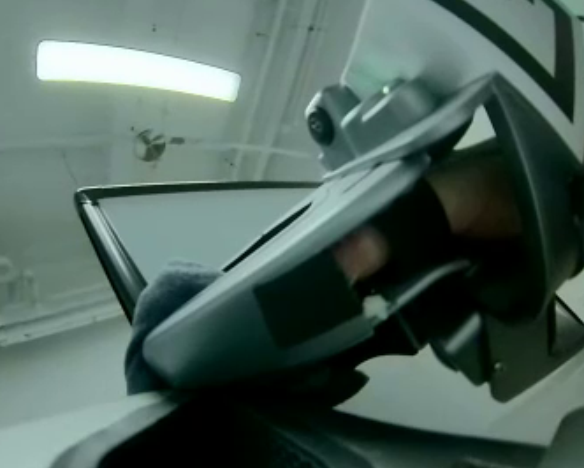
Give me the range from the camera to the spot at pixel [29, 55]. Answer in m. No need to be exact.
1.0 m

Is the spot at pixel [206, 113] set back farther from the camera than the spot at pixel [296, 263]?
Yep

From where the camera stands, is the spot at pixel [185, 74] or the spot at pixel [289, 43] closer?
The spot at pixel [185, 74]

